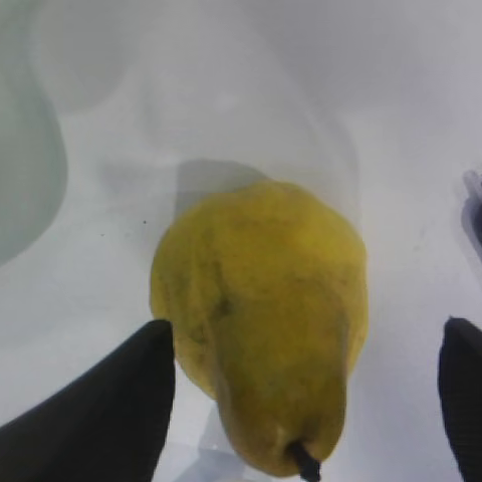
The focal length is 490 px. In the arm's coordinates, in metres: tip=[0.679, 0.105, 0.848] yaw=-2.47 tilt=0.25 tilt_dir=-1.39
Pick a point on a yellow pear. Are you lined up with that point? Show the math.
Yellow pear: at (259, 288)
Where the gripper would land: (307, 355)
Gap right in the image ~ -0.011 m
Gap up in the image ~ 0.015 m
Image right, in the arm's axes = (cos(yaw), sin(yaw)) = (cos(-2.47), sin(-2.47)) = (-0.783, -0.622)
Image up, in the arm's axes = (-sin(yaw), cos(yaw)) = (0.622, -0.783)
Move = gap right * image right + gap up * image up = -0.011 * (-0.783, -0.622) + 0.015 * (0.622, -0.783) = (0.018, -0.005) m
Goal = tip + move = (0.679, 0.105) + (0.018, -0.005) = (0.697, 0.100) m
Length of the move = sqrt(0.018**2 + (-0.005)**2) = 0.019 m
Lined up (within 0.02 m)? 0.019 < 0.02, so yes
